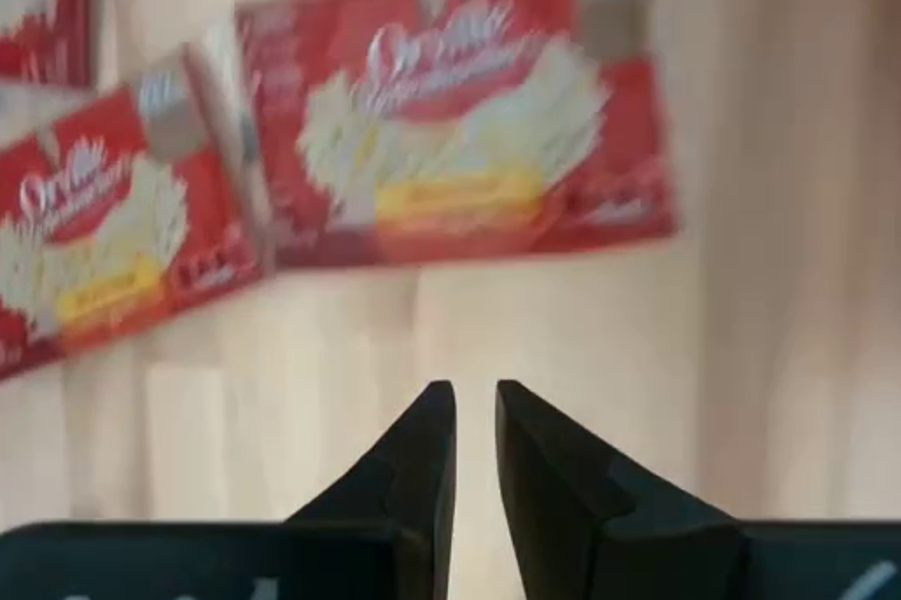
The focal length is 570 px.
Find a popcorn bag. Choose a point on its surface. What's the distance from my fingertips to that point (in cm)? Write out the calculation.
Where the fingertips would meet: pixel (482, 400), depth ≈ 10.9 cm
Popcorn bag: pixel (93, 221), depth ≈ 26.1 cm
Ahead = object depth - fingertip depth = 26.1 - 10.9 = 15.2 cm
Right of the fingertips ≈ -16.5 cm
Down from the fingertips ≈ -5.7 cm
Total distance = √(ahead² + right² + down²) = √(15.2² + (-16.5)² + (-5.7)²) = 23.1 cm
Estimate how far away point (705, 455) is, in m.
0.218
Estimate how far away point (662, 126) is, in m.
0.204
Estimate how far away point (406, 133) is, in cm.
21.8
